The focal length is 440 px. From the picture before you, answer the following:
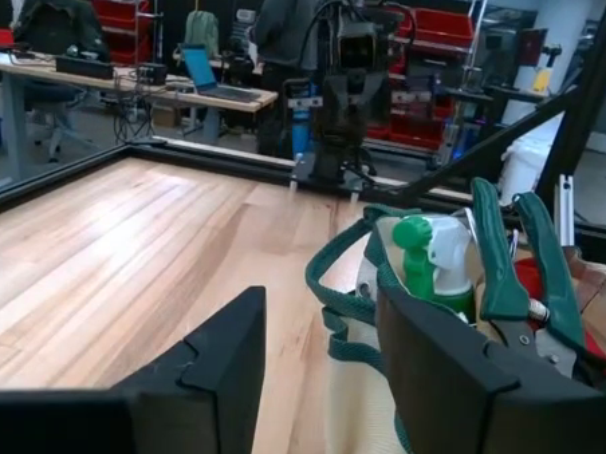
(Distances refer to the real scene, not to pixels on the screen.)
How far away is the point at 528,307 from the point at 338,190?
56.3 centimetres

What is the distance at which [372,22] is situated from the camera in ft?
1.886

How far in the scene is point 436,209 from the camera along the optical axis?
0.767 metres

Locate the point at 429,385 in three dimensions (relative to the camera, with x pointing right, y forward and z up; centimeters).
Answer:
(2.2, 7.7, -2.8)

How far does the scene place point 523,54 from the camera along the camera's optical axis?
408.4 centimetres

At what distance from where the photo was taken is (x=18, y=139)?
9.008 feet

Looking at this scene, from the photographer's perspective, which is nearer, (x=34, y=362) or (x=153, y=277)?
(x=34, y=362)

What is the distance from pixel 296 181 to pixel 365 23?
0.299 metres

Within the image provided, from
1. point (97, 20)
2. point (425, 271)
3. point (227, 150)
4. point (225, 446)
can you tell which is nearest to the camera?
point (225, 446)

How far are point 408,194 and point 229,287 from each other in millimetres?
442

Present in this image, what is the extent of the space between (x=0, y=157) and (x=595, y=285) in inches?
150.70

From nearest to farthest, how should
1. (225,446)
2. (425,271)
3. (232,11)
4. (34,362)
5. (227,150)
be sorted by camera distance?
(225,446) < (425,271) < (34,362) < (227,150) < (232,11)

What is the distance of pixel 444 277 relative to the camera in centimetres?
22.1

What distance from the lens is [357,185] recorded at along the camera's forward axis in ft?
2.532

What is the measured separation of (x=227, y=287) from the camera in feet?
1.428

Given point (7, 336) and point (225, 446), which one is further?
point (7, 336)

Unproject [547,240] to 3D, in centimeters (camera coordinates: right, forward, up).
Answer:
(13.5, 24.5, -0.8)

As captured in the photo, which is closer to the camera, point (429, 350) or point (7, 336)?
point (429, 350)

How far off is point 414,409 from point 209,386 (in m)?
0.044

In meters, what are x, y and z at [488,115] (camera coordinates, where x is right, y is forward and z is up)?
(1.779, 4.245, 1.068)

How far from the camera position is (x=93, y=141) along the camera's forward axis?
3.612m

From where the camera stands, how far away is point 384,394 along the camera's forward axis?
19.3 cm

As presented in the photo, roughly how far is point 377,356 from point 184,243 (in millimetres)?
363
